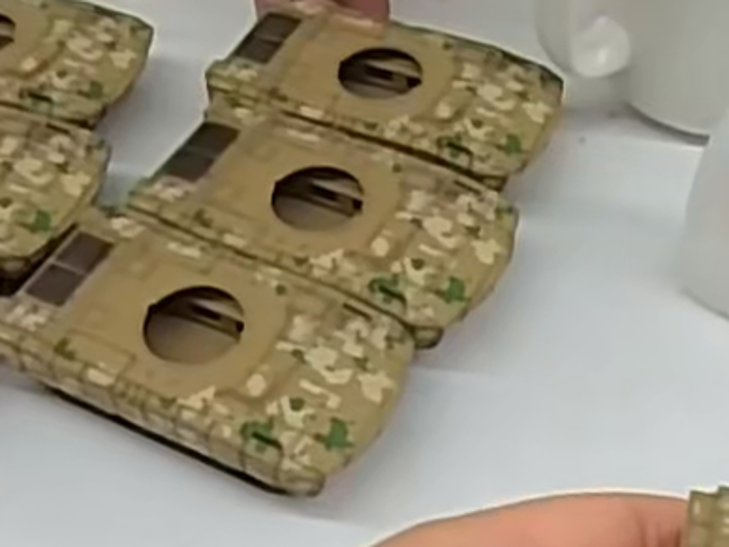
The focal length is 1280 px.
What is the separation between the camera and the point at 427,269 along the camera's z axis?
1.053 feet

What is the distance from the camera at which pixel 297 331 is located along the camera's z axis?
12.13 inches

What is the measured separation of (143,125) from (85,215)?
70mm

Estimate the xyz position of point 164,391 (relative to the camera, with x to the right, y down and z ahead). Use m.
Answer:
(-0.046, 0.027, 0.298)

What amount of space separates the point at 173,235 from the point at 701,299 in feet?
0.453

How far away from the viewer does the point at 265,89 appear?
367mm

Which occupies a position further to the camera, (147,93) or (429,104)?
(147,93)

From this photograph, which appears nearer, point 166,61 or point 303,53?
point 303,53

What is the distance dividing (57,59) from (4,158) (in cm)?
4.4

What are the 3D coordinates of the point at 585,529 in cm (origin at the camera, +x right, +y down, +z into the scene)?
(3.5, 4.0, 20.1)

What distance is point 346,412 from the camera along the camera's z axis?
11.62 inches

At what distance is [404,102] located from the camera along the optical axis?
0.362m

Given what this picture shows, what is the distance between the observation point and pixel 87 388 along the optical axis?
30.4 cm

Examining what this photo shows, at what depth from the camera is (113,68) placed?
385mm

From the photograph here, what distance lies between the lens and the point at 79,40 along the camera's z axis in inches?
15.27

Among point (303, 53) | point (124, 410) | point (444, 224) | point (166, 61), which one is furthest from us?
point (166, 61)

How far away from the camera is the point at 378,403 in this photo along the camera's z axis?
29.8cm

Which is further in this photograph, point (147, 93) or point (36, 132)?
point (147, 93)

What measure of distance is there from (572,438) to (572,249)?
0.178ft

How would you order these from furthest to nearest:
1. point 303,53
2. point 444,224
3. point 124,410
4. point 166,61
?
point 166,61 > point 303,53 > point 444,224 > point 124,410

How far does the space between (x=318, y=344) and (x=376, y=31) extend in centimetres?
12.0

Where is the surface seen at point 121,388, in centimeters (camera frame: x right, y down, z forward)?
(-5.6, 2.7, 30.1)

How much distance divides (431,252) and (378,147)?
4.1cm
